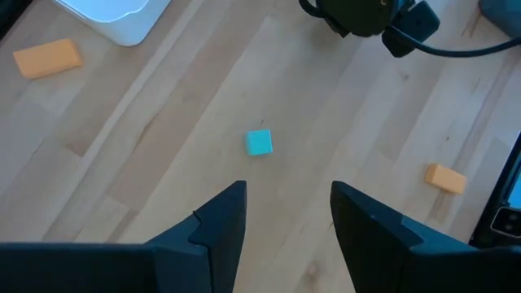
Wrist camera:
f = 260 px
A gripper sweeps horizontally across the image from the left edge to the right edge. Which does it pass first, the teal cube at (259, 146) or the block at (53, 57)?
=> the block
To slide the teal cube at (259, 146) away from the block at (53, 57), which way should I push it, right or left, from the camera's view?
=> right
